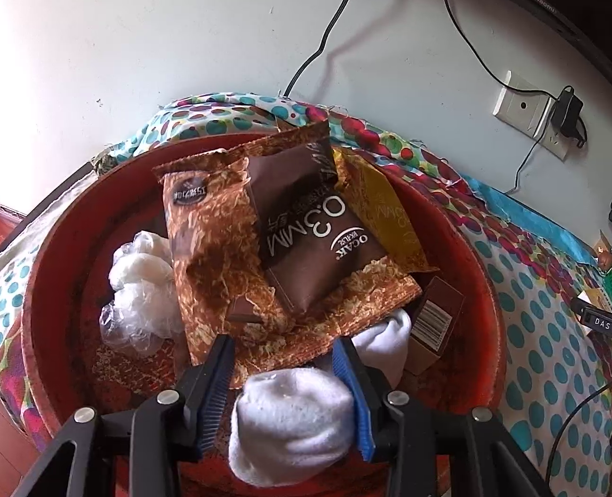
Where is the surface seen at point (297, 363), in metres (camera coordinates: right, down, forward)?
(-0.003, 0.054, 0.129)

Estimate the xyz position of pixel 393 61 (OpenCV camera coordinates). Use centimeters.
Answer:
(13.1, -27.1, 34.5)

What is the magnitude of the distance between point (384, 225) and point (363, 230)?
83 millimetres

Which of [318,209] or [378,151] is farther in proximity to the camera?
[378,151]

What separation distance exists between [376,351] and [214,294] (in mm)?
80

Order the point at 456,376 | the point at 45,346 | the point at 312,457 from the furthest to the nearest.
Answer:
the point at 456,376 → the point at 45,346 → the point at 312,457

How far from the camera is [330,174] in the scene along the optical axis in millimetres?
151

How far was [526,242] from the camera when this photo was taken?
32.4cm

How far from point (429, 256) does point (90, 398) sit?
10.87 inches

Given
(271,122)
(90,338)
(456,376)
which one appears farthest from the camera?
(271,122)

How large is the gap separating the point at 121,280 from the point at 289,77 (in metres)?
0.389

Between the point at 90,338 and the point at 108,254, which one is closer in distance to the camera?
the point at 90,338

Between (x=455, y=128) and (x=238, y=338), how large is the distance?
43.9 cm

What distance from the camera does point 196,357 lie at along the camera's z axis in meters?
0.125

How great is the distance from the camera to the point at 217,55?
377 mm

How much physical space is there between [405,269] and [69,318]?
0.247 meters

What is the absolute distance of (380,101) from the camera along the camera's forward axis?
39.2cm

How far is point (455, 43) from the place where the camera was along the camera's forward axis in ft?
0.982

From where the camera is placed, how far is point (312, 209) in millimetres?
145

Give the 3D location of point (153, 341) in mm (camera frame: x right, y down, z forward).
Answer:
(-80, 49, 132)

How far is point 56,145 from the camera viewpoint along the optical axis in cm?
53.7

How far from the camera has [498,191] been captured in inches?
16.91
